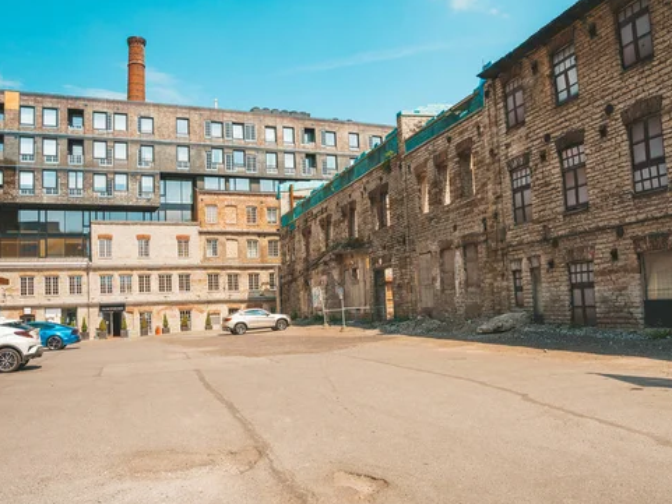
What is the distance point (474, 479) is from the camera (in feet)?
14.8

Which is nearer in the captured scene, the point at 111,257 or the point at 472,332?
the point at 472,332

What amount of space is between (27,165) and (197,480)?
5290 centimetres

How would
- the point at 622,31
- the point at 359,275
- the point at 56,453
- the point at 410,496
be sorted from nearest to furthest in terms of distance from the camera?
1. the point at 410,496
2. the point at 56,453
3. the point at 622,31
4. the point at 359,275

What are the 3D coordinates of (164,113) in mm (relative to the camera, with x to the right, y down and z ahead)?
(-16424, -13213, 54194)

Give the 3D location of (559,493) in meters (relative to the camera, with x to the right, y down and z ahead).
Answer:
(1.65, 1.78, 4.11)

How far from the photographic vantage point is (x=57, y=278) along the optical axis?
47.2 m

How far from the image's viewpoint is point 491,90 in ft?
69.3

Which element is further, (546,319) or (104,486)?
(546,319)

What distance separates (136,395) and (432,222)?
17552 millimetres

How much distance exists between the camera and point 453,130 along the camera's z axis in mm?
23471

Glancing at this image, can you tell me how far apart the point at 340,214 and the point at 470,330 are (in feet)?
54.4

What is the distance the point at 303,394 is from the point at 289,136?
172 feet

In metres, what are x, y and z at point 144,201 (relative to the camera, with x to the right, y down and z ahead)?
(-17.95, -4.71, 53.04)

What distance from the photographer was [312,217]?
4134cm

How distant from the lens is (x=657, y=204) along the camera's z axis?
1442 centimetres

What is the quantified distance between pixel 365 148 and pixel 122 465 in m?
59.1

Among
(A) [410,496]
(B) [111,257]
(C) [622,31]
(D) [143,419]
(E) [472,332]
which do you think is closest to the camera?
(A) [410,496]

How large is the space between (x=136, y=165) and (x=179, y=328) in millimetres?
16111

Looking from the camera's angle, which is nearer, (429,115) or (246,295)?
(429,115)

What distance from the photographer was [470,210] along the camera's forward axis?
22.3 meters

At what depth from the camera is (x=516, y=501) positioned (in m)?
3.99

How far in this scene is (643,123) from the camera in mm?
15083
